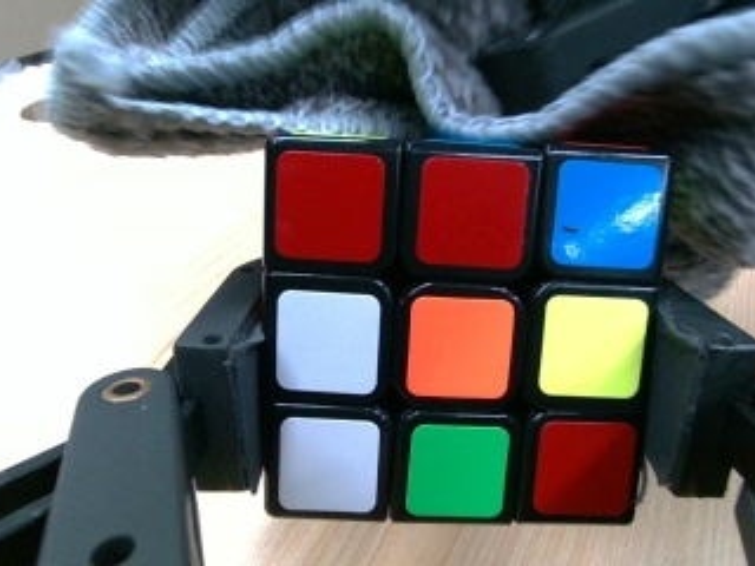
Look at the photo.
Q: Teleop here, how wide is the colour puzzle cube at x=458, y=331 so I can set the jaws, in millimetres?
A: 62mm
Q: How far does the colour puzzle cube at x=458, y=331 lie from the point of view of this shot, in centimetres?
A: 8.2cm
